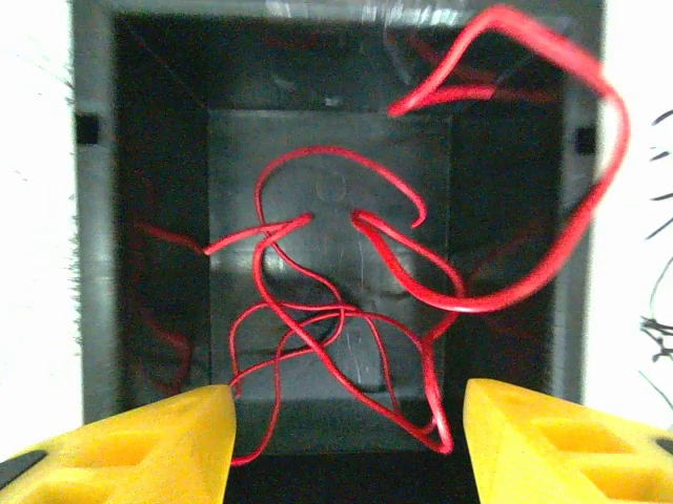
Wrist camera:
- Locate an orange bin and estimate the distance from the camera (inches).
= not found
- Check whether the point at 403,129 lies at a greater depth than the point at 533,410.
= yes
- The black bin at 158,158 — depth, in inches?
= 4.4
- The point at 28,43 is how far from the camera, in inches?
= 6.2
